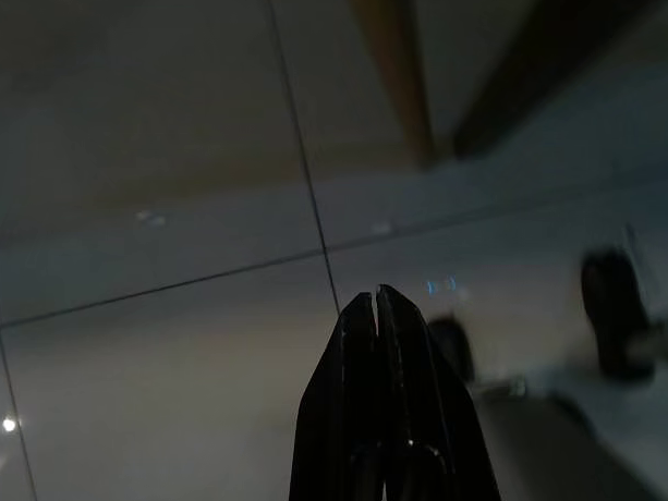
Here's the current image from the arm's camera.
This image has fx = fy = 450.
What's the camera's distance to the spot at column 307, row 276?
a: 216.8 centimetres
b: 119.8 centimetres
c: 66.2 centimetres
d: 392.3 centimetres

c: 66.2 centimetres

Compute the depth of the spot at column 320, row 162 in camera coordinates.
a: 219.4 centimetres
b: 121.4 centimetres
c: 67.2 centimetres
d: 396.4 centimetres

c: 67.2 centimetres

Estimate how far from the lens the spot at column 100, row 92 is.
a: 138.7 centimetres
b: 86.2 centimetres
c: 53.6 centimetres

b: 86.2 centimetres

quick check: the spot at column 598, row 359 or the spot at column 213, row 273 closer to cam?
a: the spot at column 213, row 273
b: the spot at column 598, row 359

b: the spot at column 598, row 359

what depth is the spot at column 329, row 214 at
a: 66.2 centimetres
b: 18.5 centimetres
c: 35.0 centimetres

a: 66.2 centimetres

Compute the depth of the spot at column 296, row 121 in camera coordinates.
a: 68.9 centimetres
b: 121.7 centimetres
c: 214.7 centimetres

a: 68.9 centimetres

